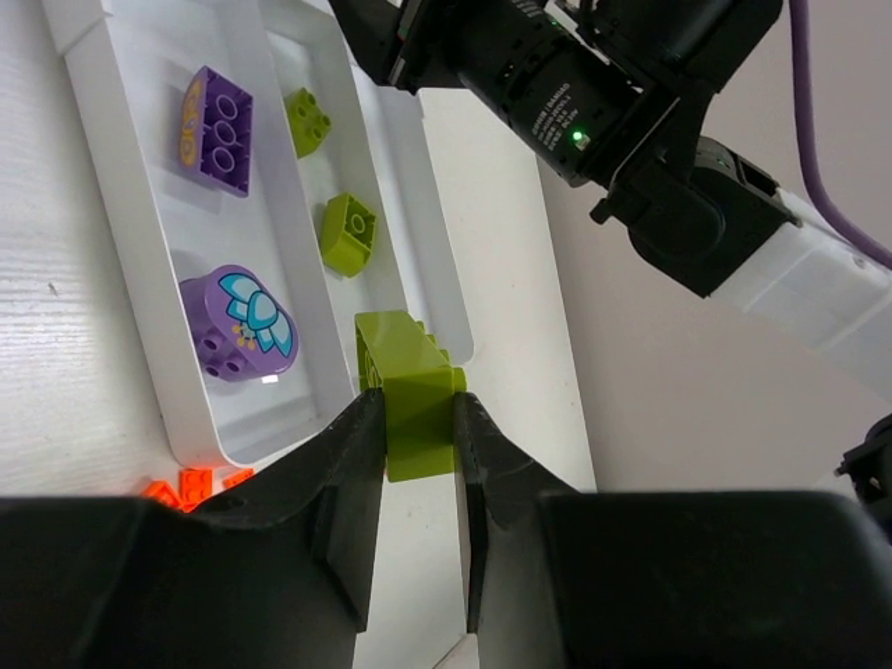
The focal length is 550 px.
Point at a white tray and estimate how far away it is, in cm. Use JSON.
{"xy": [134, 52], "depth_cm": 27.7}
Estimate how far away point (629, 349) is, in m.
0.81
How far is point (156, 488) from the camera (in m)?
0.24
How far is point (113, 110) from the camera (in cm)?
23.6
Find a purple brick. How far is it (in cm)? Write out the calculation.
Position in the image: (215, 138)
Endpoints: (181, 129), (249, 133)
Size in the image = √((249 − 181)² + (133 − 129)²) = 68 px
True size ≈ 3.6 cm
Distance from the camera = focal length × true size ÷ size in the image = 550 × 3.6 ÷ 68 = 29.1 cm
